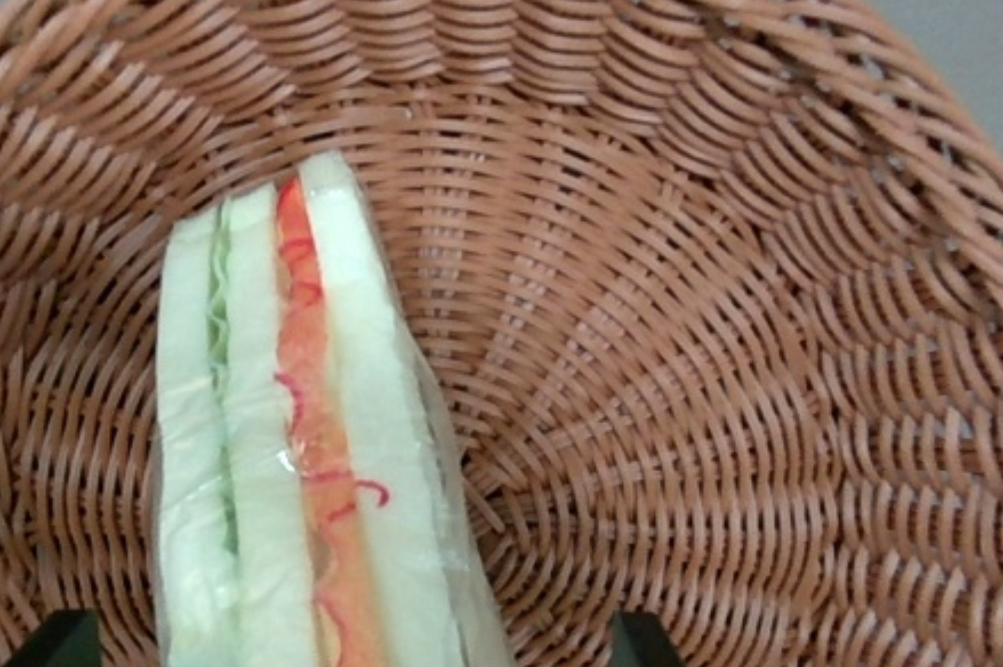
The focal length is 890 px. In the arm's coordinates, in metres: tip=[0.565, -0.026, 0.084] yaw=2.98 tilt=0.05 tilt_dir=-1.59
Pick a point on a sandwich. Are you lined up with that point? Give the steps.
Sandwich: pixel (321, 540)
Spot straight below the gripper: (363, 629)
Gap right in the image ≈ -0.006 m
Gap up in the image ≈ 0.021 m
Image right, in the arm's axes = (cos(yaw), sin(yaw)) = (cos(2.98), sin(2.98)) = (-0.987, 0.161)
Image up, in the arm's axes = (-sin(yaw), cos(yaw)) = (-0.161, -0.987)
Move = gap right * image right + gap up * image up = -0.006 * (-0.987, 0.161) + 0.021 * (-0.161, -0.987) = (0.003, -0.022) m
Target = tip + move = (0.565, -0.026) + (0.003, -0.022) = (0.568, -0.048) m
Length of the move = sqrt(0.003^2 + (-0.022)^2) = 0.022 m
Lined up (within 0.02 m)? 0.022 >= 0.02, so no
